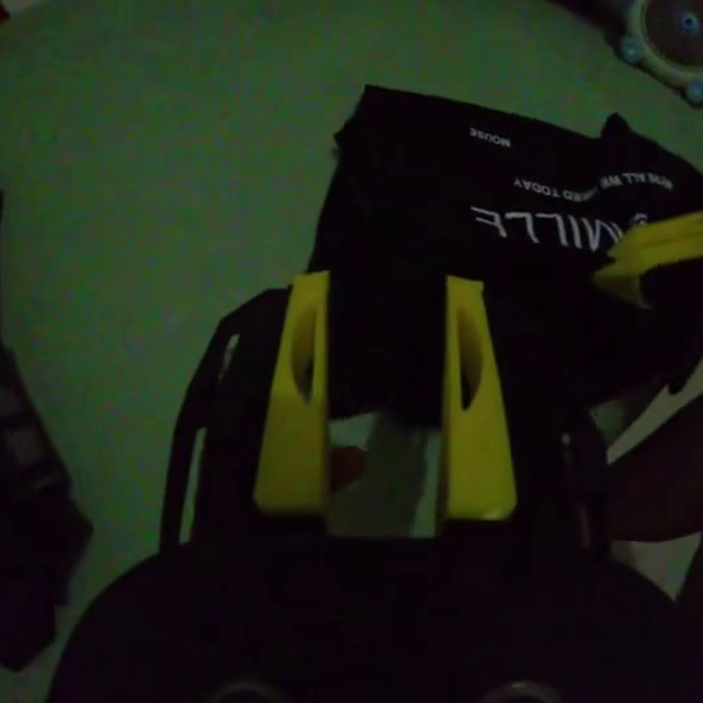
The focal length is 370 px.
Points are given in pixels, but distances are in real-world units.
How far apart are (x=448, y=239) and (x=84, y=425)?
0.371 meters

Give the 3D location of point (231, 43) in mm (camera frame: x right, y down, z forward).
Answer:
(-221, -507, 464)

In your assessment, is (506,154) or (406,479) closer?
(406,479)

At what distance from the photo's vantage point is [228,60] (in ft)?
1.444

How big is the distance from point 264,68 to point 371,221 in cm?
34.0

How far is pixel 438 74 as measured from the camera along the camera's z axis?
1.467 ft

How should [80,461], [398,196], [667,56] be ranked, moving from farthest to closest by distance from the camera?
[667,56]
[398,196]
[80,461]

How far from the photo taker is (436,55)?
18.65 inches

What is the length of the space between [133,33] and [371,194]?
698mm

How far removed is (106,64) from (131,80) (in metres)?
0.129

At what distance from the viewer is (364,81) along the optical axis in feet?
1.406

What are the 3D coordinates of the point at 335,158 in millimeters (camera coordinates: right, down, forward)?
(-21, -212, 369)

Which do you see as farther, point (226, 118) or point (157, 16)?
point (157, 16)

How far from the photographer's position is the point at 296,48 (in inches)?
18.06

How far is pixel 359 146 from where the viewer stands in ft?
1.211

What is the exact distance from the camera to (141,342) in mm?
291

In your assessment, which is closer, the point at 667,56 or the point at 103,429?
the point at 103,429

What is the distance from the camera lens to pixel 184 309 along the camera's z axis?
11.91 inches

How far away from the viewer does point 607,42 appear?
1.999 feet

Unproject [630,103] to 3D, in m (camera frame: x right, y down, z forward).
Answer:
(0.554, -0.482, 0.480)

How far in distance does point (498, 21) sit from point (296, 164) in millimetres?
702

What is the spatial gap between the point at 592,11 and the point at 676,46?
500 mm

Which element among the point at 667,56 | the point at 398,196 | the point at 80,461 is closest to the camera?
the point at 80,461
